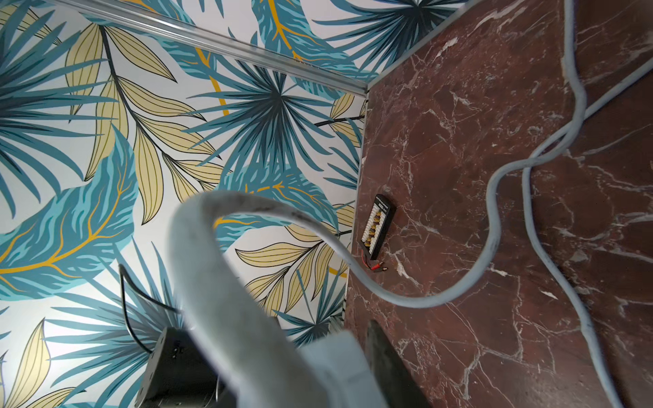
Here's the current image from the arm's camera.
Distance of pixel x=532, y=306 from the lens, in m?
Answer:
0.271 metres
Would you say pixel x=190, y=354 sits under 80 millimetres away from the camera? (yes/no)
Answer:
no
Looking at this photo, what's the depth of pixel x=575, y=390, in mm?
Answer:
232 millimetres
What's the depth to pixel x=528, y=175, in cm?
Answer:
28.7 centimetres
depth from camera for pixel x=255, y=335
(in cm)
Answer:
6.3 centimetres
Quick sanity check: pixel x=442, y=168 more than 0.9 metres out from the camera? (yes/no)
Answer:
no
